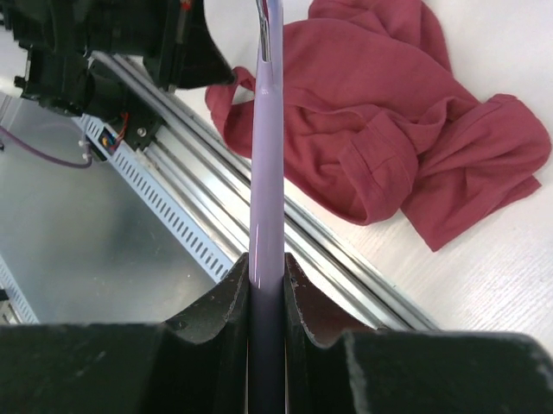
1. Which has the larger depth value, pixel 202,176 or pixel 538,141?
pixel 202,176
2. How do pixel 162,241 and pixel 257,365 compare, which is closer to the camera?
pixel 257,365
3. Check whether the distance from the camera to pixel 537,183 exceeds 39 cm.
Nope.
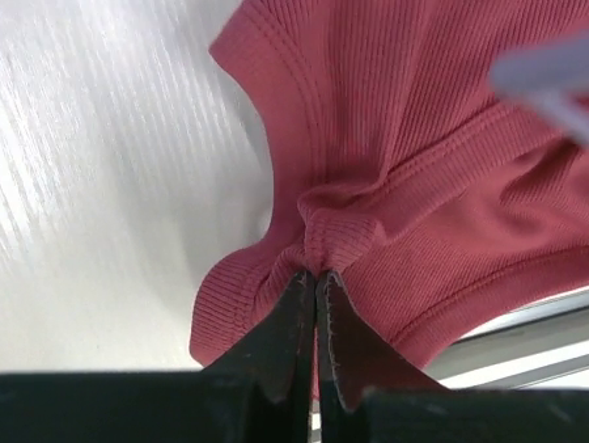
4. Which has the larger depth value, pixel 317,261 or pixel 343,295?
pixel 317,261
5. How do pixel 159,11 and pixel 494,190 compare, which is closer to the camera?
pixel 159,11
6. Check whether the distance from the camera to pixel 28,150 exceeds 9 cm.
Yep.
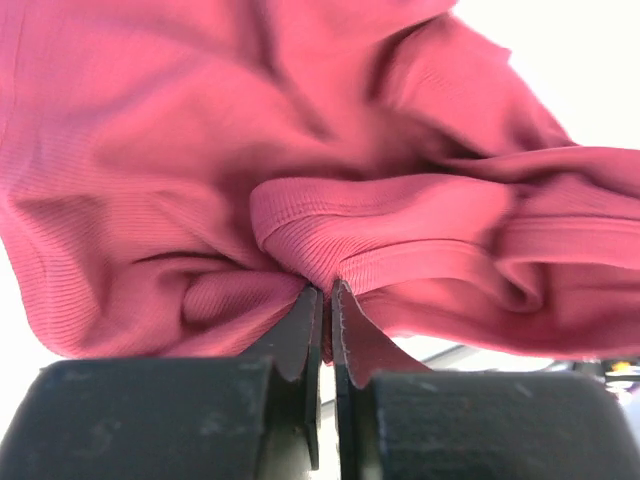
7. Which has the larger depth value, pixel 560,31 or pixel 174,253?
pixel 560,31
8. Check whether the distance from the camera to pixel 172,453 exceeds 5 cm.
Nope.
